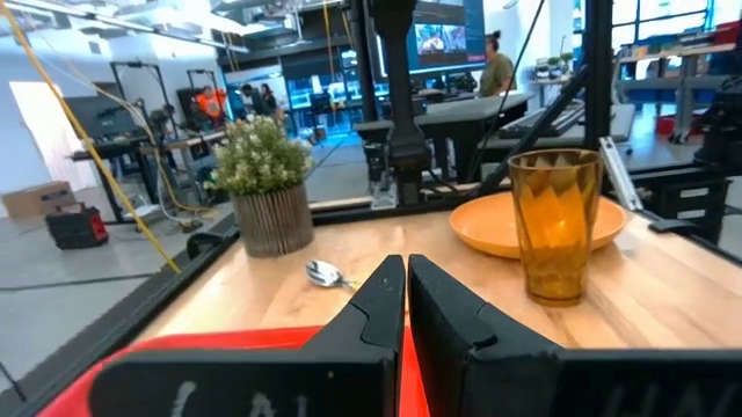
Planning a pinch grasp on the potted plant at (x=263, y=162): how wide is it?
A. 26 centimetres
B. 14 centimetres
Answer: B.
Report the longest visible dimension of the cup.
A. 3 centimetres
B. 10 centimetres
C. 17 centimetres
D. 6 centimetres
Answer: C.
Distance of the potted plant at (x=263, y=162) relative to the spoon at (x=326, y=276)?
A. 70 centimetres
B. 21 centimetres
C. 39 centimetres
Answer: B.
